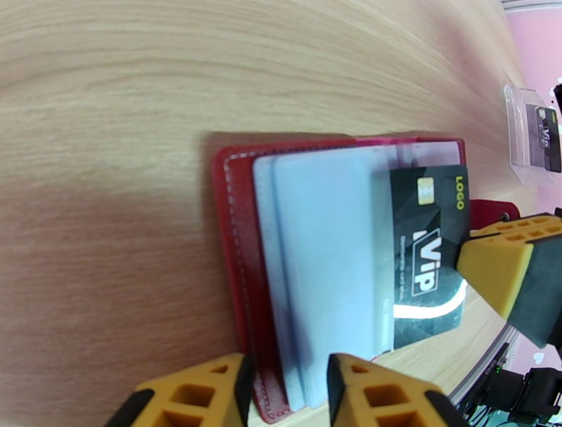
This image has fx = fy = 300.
Query: From the camera, how far is the spot at [185, 347], in cm? Round it. Number only.
Result: 8
Query: How far into the scene is the spot at [151, 213], counting from the camera, in cm? Round it. Number only.
Result: 7
Query: How far is the spot at [149, 156] from me, looking through this camera, in cm? Round it. Number only.
Result: 7
Query: Could you check which is nearer to the camera, the spot at [134, 262] or the spot at [338, 182]?
Result: spot at [134, 262]
Query: How far is the spot at [478, 251] to the spot at [160, 40], in cm? Round it. Number only.
Result: 15
Query: Which has more distance from the camera: the spot at [160, 40] or the spot at [478, 251]?
Result: spot at [478, 251]
